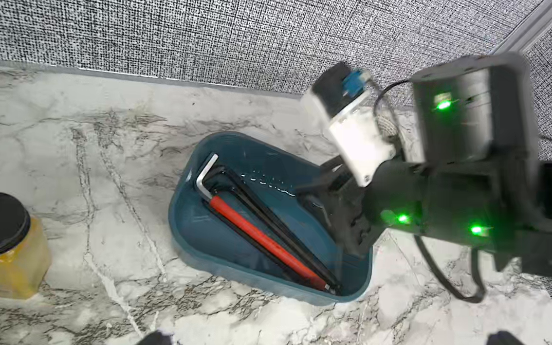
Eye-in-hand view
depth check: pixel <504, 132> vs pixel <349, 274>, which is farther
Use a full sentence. Given pixel <504, 132> and pixel <349, 274>, the farther one from the lens is pixel <349, 274>.
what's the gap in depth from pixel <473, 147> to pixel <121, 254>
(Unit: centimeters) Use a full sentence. Subtracting the depth of pixel <473, 147> from that of pixel <121, 254> gives 20.2 cm.
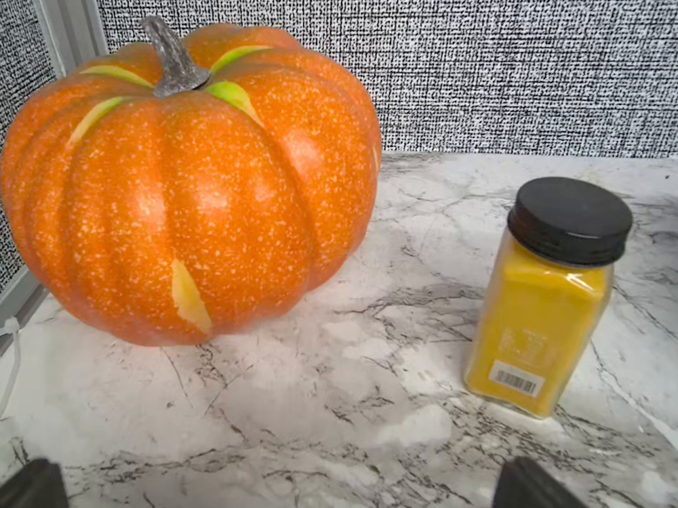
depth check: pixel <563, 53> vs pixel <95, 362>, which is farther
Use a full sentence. Given pixel <563, 53> and pixel <95, 362>, the farther one from the lens is pixel <563, 53>.
